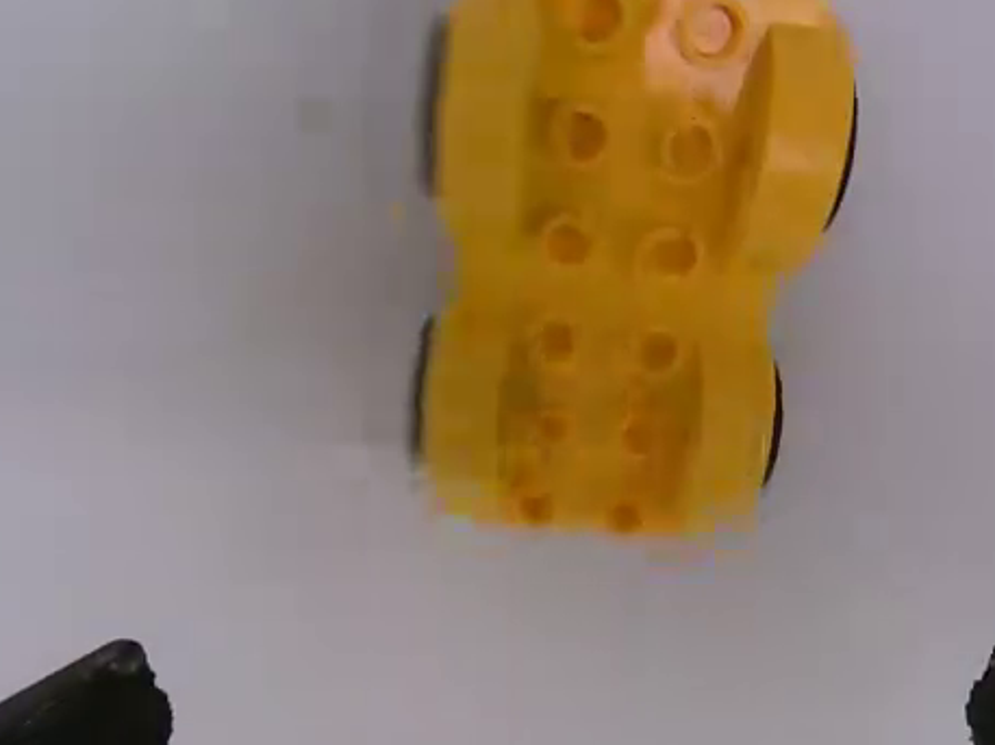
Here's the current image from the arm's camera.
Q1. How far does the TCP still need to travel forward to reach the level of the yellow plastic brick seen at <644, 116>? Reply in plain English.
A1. 6.2 centimetres or so.

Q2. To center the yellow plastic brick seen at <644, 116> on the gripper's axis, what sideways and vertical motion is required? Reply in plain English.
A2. The offset is 1.2 centimetres to the right and 5.3 centimetres up.

